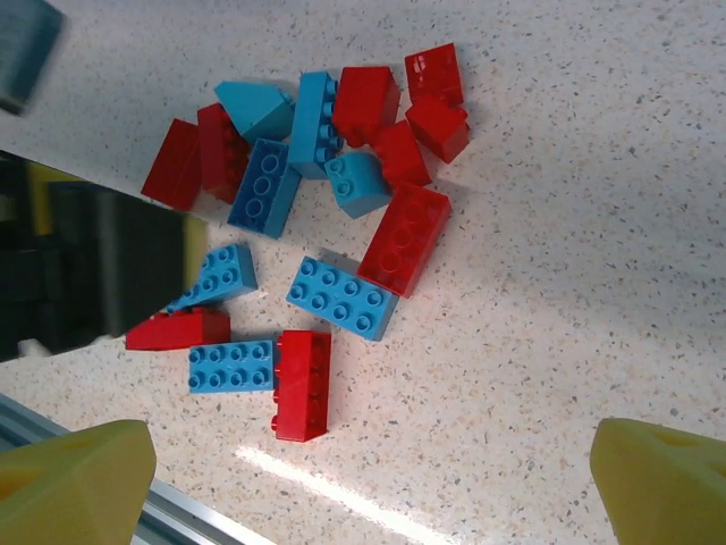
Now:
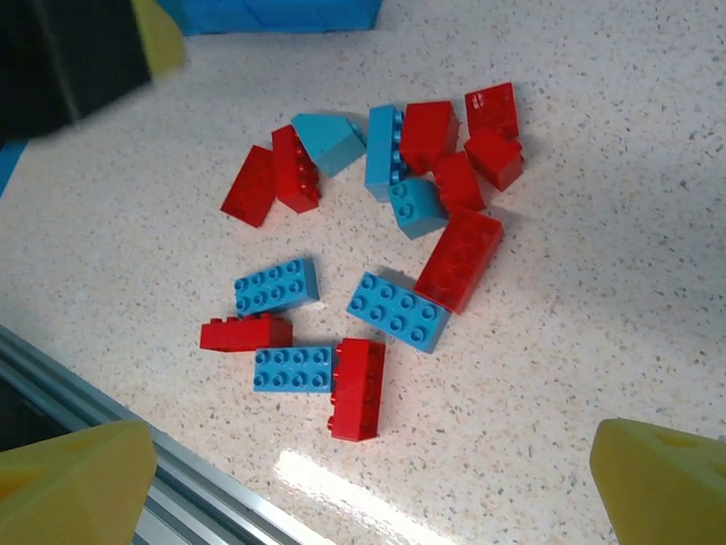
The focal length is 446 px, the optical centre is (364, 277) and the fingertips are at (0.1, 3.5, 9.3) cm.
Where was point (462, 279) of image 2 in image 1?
[409, 260]
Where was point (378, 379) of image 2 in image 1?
[324, 372]
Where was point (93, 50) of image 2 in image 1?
out of view
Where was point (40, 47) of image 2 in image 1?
out of view
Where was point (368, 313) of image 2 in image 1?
[309, 302]
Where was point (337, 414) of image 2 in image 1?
[281, 413]
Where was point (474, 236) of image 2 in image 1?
[420, 213]
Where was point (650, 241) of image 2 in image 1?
[601, 211]
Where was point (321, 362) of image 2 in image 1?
[262, 357]
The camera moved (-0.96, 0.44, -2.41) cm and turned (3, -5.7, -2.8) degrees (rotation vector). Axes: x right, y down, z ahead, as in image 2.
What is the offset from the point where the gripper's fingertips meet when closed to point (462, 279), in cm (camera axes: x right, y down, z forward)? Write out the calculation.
In image 1: (409, 260)
Lens distortion: small
With the camera's turn undone = (409, 260) rotated by (-3, 5.7, 2.8) degrees = (455, 287)
Shift in y = 287 − 279 = 8 px, too small to triangulate
Depth by eye ≈ 28.0 cm
Right of the camera = (x − centre x) × depth ÷ focal length = (462 − 364) × 28.0 ÷ 446 = 6.2 cm
Down from the camera = (y − centre y) × depth ÷ focal length = (279 − 277) × 28.0 ÷ 446 = 0.1 cm
From the fingertips = (right, down, depth) − fingertips = (6.2, 0.1, 28.0) − (0.1, 3.5, 9.3) = (6.1, -3.4, 18.7) cm
Would the fingertips close on that exact spot? no
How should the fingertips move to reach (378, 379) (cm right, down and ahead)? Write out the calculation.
In image 1: (324, 372)
Lens distortion: small
With the camera's turn undone = (324, 372) rotated by (-3, 5.7, 2.8) degrees = (363, 395)
Shift in y = 395 − 379 = 16 px
Pixels from centre = 395 − 277 = 118 px
Depth = (focal length × move down − pixels from centre × move ahead) ÷ shift = (446 × 0.44 − 118 × (-2.41)) ÷ 16 = (196.24 − (-284.38)) ÷ 16 = 480.62 ÷ 16 = 30.0 cm
Right of the camera = (x − centre x) × depth ÷ focal length = (378 − 364) × 30.0 ÷ 446 = 0.9 cm
Down from the camera = (y − centre y) × depth ÷ focal length = (379 − 277) × 30.0 ÷ 446 = 6.9 cm
From the fingertips = (right, down, depth) − fingertips = (0.9, 6.9, 30.0) − (0.1, 3.5, 9.3) = (0.8, 3.4, 20.7) cm
Would the fingertips close on that exact spot? no
